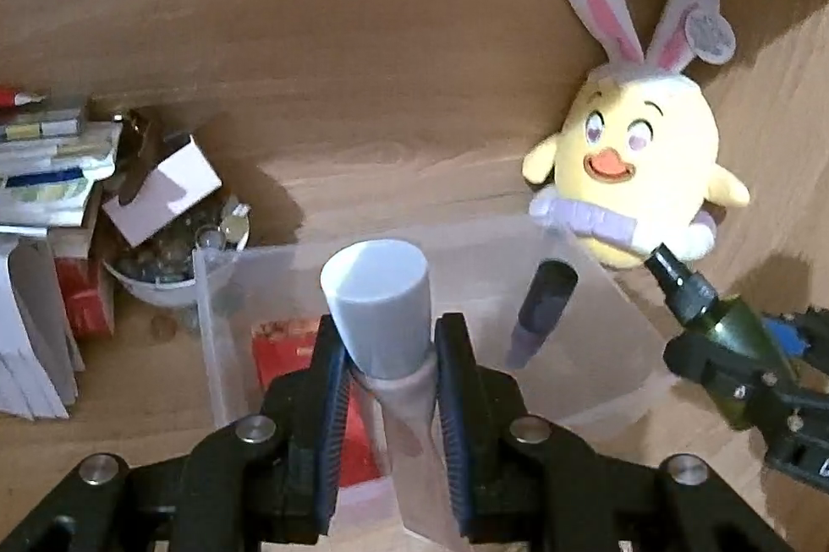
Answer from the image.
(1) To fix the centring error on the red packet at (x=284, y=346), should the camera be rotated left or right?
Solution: left
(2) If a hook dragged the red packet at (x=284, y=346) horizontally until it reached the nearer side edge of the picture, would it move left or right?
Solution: left
